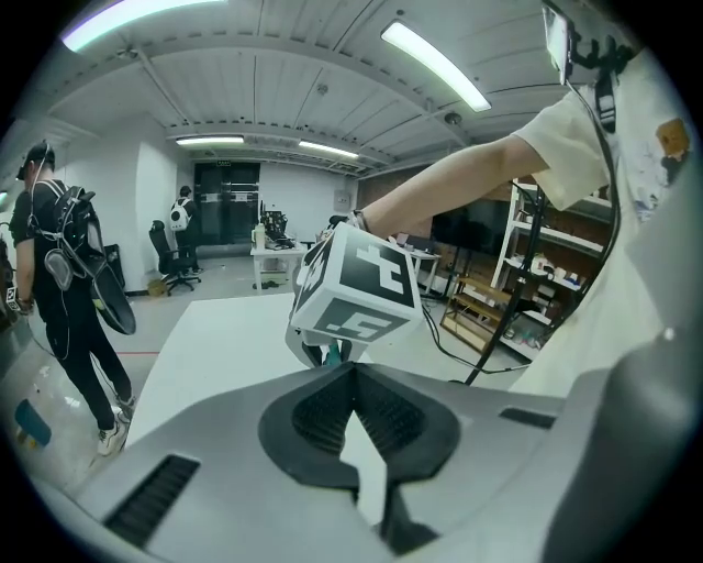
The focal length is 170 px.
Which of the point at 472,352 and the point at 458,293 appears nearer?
the point at 472,352

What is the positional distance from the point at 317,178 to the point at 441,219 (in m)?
3.655

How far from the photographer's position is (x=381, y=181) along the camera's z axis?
156.89 inches

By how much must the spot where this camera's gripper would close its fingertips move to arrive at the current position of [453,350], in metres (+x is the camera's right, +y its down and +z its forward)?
(1.188, 0.736, 1.545)

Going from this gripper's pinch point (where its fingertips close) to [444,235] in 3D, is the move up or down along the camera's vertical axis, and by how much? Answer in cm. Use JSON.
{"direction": "up", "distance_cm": 81.2}

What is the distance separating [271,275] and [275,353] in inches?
96.07

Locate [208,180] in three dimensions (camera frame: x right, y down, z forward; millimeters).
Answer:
(-3700, -2653, 3133)

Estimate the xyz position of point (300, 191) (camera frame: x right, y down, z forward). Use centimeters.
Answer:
(-139.1, -255.6, 424.8)

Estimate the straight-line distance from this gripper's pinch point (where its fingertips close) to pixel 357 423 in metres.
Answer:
0.283

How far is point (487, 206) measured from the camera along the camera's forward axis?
1.783m

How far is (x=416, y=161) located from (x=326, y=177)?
2.624 meters

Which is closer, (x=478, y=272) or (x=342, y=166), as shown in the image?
(x=478, y=272)

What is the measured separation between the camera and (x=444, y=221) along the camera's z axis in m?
2.394

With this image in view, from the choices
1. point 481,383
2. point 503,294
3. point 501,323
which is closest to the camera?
point 501,323

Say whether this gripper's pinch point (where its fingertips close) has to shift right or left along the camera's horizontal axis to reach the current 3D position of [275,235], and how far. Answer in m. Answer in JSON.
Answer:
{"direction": "left", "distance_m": 0.854}

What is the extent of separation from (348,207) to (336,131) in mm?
2424

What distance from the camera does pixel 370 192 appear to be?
4.405m

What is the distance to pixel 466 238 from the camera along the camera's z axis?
2.139 m

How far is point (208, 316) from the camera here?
540 mm

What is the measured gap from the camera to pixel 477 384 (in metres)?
1.170

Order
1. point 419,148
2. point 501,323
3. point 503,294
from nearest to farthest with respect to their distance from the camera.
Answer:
point 501,323, point 503,294, point 419,148

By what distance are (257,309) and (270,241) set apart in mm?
1410

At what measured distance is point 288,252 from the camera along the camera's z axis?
177.6cm

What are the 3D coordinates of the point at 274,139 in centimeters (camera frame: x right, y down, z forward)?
(-163.3, -309.9, 273.4)

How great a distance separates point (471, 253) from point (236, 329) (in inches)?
120.69

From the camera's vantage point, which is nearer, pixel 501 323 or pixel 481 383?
pixel 501 323

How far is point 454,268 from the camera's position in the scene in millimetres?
2481
